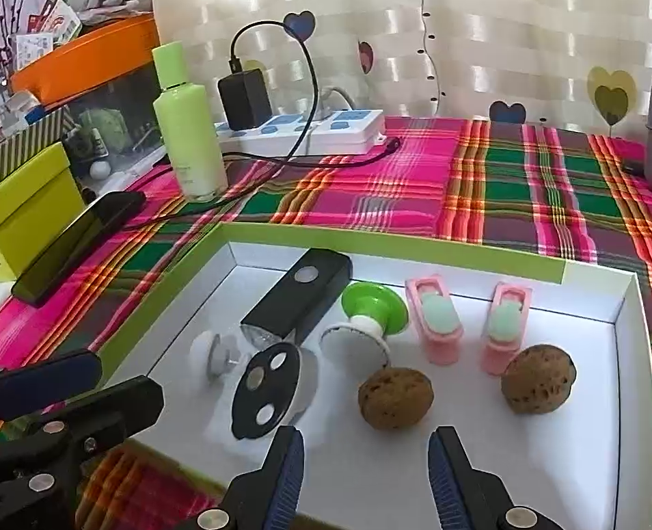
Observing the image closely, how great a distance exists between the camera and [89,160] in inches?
21.73

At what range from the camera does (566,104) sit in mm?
432

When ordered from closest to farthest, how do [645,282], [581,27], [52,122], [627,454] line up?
1. [627,454]
2. [645,282]
3. [581,27]
4. [52,122]

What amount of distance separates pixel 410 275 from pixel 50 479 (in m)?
0.188

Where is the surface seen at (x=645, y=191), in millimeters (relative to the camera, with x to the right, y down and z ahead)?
(275, -77, 288)

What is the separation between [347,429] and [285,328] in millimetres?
55

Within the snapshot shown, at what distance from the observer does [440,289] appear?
7.71 inches

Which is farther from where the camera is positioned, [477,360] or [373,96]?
[373,96]

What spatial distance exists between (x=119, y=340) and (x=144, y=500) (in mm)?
80

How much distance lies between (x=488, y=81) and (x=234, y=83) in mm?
288

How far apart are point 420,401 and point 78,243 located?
0.345 meters

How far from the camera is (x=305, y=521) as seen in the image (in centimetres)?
11.3

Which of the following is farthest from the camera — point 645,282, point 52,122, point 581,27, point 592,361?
point 52,122

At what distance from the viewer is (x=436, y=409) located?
166 millimetres

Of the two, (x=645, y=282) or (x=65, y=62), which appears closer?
(x=645, y=282)

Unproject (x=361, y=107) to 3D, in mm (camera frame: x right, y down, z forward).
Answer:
(43, -210, 527)

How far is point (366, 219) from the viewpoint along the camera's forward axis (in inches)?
11.72

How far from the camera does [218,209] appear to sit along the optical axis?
1.196 feet

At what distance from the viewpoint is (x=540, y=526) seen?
0.064m

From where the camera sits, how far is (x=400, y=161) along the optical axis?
14.94 inches

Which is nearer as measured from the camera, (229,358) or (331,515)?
(331,515)

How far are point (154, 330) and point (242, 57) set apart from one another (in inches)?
18.75

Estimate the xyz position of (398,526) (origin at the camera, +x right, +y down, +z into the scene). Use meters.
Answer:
(0.025, 0.093, 0.129)
